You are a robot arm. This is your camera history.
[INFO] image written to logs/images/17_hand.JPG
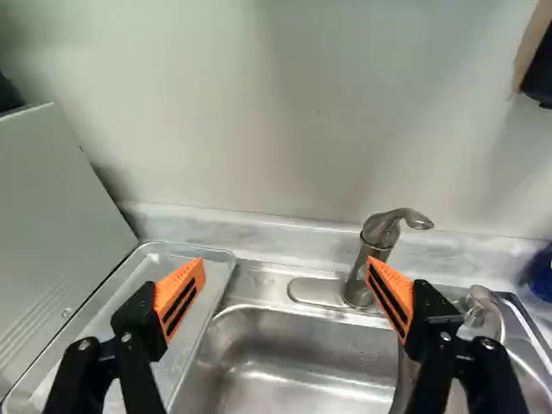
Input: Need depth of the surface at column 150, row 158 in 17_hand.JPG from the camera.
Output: 37 cm
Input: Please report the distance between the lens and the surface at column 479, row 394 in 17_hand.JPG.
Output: 9 cm
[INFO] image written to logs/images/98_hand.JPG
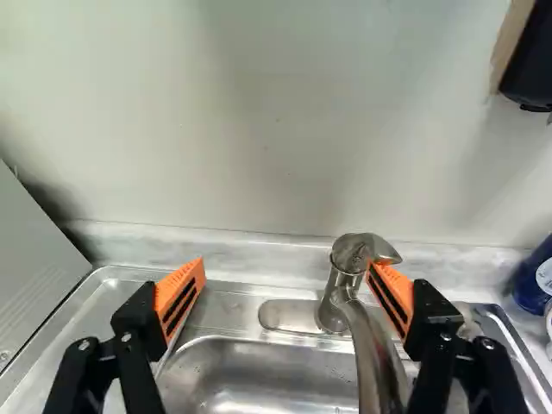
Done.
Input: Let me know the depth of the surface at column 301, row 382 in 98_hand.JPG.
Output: 36 cm
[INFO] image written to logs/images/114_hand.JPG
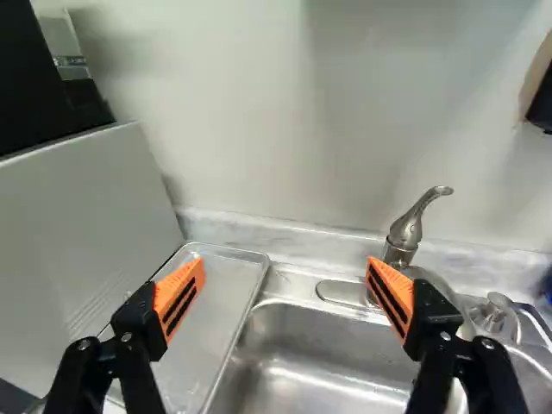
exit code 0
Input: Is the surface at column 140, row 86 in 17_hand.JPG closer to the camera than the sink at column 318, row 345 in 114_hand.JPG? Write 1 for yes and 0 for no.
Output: 1
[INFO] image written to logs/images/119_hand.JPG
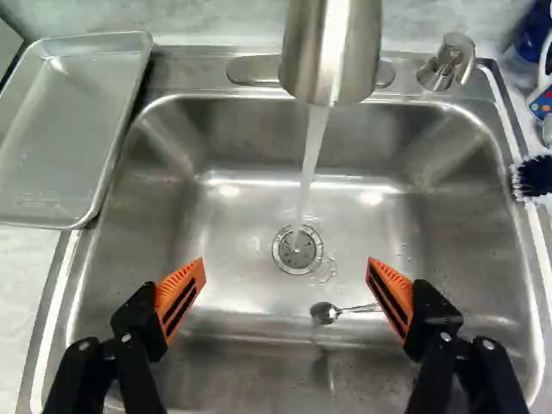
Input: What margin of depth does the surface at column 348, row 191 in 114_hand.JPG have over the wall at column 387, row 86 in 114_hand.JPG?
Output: 11 cm
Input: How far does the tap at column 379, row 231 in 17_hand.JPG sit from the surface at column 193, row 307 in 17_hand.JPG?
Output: 33 cm
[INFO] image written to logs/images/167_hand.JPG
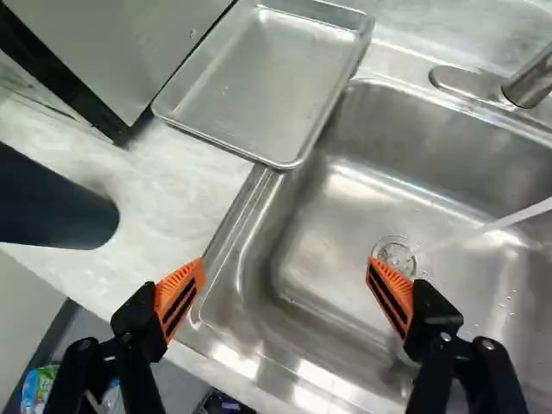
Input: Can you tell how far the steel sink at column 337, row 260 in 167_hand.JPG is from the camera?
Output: 43 cm
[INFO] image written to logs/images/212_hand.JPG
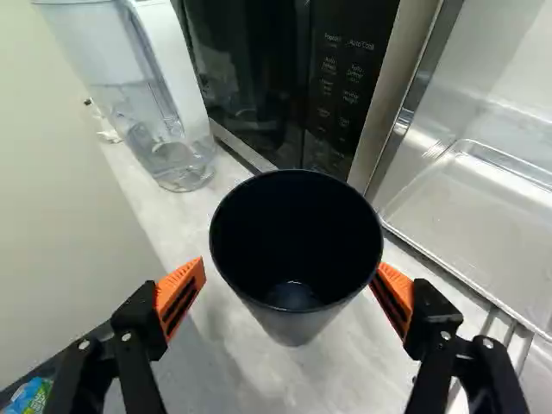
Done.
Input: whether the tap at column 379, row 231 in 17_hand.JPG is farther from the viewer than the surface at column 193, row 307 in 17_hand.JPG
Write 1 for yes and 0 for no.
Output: 0
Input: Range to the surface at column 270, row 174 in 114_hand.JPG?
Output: 42 cm
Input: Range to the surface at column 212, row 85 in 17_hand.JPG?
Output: 28 cm
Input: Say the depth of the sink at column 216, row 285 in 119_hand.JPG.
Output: 42 cm
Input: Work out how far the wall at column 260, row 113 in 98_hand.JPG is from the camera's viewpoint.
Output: 25 cm
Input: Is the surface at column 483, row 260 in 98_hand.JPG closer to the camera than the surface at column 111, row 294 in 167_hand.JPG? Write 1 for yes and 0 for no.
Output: 0
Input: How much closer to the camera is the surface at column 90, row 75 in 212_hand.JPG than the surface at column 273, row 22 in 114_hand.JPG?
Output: 8 cm
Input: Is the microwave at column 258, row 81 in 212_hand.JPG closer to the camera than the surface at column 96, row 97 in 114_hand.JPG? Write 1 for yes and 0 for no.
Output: 1
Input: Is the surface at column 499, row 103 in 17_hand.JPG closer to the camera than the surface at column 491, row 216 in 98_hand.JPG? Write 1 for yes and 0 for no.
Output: 1
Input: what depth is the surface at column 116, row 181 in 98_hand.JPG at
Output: 33 cm
